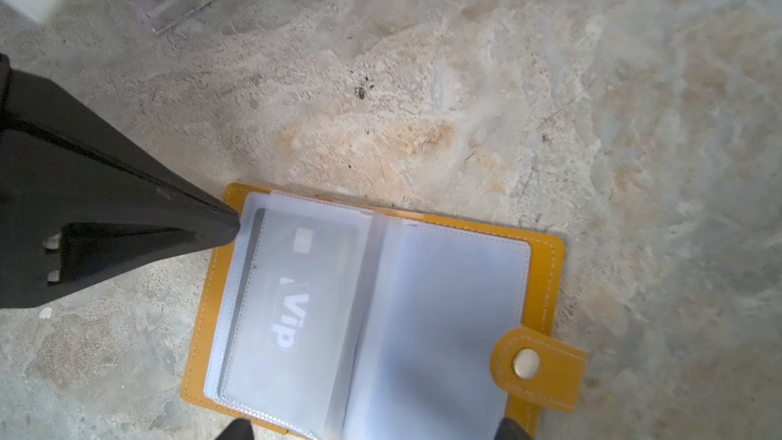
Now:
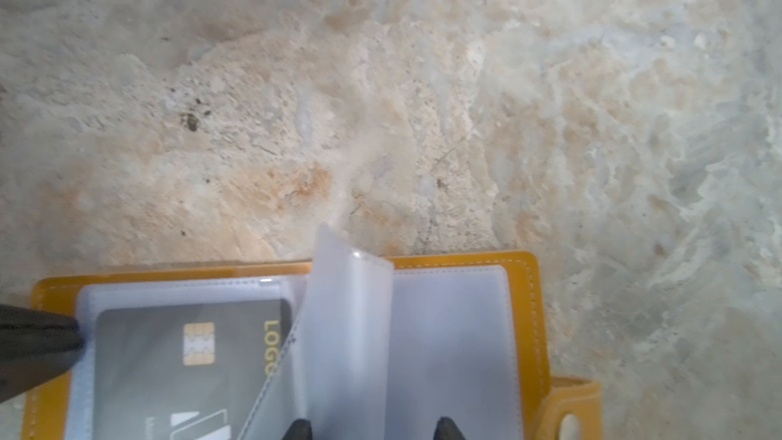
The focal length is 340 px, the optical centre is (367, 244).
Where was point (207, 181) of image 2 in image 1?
[367, 133]
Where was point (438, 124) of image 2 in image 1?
[549, 89]
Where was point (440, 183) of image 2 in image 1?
[545, 138]
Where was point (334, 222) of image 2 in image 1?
[452, 165]
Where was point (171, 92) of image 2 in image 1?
[350, 73]
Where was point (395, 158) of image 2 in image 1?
[507, 118]
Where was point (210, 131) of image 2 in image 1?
[372, 99]
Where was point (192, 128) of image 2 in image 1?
[361, 97]
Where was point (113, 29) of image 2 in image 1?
[320, 34]
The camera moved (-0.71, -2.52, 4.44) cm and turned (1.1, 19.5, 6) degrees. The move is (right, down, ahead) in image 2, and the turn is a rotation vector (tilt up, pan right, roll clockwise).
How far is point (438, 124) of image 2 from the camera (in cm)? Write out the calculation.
Same point in image 1: (549, 89)
Lens distortion: small, but non-square pixels can throw off triangulation
Depth by eye ≈ 12.6 cm
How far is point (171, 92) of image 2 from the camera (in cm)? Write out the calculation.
Same point in image 1: (350, 73)
Lens distortion: small, but non-square pixels can throw off triangulation
Depth by eye ≈ 11.6 cm
